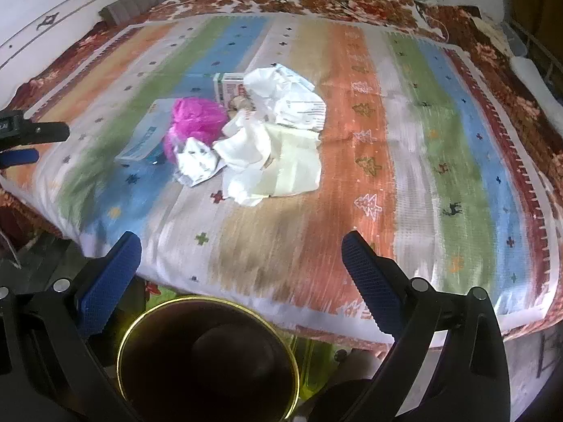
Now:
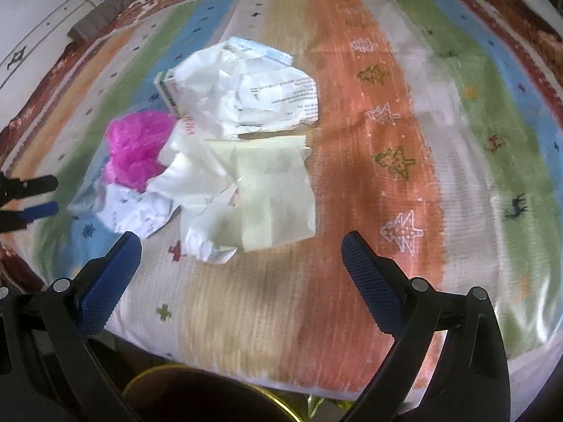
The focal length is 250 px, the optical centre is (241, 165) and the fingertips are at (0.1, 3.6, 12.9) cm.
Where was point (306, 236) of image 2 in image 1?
[313, 188]
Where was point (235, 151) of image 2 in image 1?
[281, 132]
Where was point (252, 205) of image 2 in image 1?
[286, 163]
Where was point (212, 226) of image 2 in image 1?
[247, 182]
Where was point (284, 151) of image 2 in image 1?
[307, 138]
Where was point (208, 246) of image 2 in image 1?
[244, 194]
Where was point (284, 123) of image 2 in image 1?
[305, 125]
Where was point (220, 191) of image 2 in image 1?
[254, 161]
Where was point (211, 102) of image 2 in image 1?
[271, 102]
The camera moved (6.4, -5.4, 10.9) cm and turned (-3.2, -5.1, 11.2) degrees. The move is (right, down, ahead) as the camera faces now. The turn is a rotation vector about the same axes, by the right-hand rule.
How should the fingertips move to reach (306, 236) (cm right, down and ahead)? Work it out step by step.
Same point in image 1: (313, 188)
Lens distortion: small
Corrected for the turn = (313, 188) rotated by (3.2, 5.1, -11.2) degrees = (339, 158)
Parallax in y = 158 − 236 = -78 px
Pixels from centre = 158 − 165 = -7 px
Depth = (focal length × move down − pixels from centre × move ahead) / parallax = (250 × (-5.4) − (-7) × 10.9) / (-78) = (-1350 − (-76.3)) / (-78) = -1273.7 / (-78) = 16.3 cm
Right of the camera ≈ 4.5 cm
Down from the camera ≈ 4.9 cm
From the fingertips = (right, down, depth) − fingertips = (4.5, 4.9, 16.3) − (0.1, 3.6, 12.9) = (4.4, 1.3, 3.4) cm
Between the fingers? no
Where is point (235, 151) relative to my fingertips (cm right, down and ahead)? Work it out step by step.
Same point in image 1: (281, 132)
Lens distortion: small
Corrected for the turn = (281, 132) rotated by (3.2, 5.1, -11.2) degrees = (296, 107)
Parallax in x = 296 − 235 = 61 px
Pixels from centre = 296 − 241 = 55 px
Depth = (focal length × move right − pixels from centre × move ahead) / parallax = (250 × 6.4 − 55 × 10.9) / 61 = (1600 − 599.5) / 61 = 1000.5 / 61 = 16.4 cm
Right of the camera = (x − centre x) × depth / focal length = (235 − 241) × 16.4 / 250 = -0.4 cm
Down from the camera = (y − centre y) × depth / focal length = (151 − 165) × 16.4 / 250 = -0.9 cm
From the fingertips = (right, down, depth) − fingertips = (-0.4, -0.9, 16.4) − (0.1, 3.6, 12.9) = (-0.5, -4.5, 3.5) cm
Between the fingers? no
